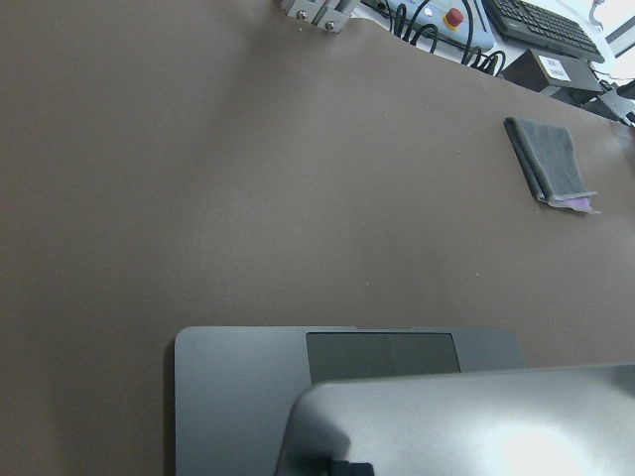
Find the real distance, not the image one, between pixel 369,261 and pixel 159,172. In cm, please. The distance is about 17.2cm.
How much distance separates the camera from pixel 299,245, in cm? 34.1cm or so.
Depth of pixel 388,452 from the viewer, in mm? 156mm from the camera.
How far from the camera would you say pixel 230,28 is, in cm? Close to 39.4cm.
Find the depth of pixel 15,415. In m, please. 0.215m or so.
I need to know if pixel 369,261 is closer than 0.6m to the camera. yes
